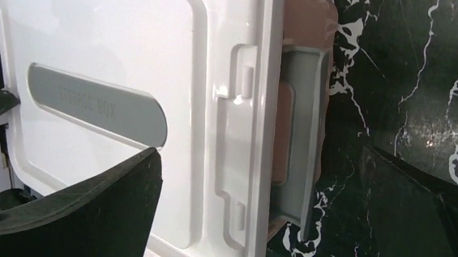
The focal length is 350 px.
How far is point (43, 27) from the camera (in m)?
0.258
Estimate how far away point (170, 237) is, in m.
0.215
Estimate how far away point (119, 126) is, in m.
0.226
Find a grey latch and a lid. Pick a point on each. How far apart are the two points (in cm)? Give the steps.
Grey latch: pixel (305, 60), depth ≈ 19.0 cm
Lid: pixel (138, 14), depth ≈ 19.5 cm
Difference across the image ≈ 9.6 cm
Depth difference = 19.5 − 19.0 = 0.5 cm
Straight-line distance = √(difference across the image² + depth difference²) = √(9.6² + 0.5²) = 9.6 cm
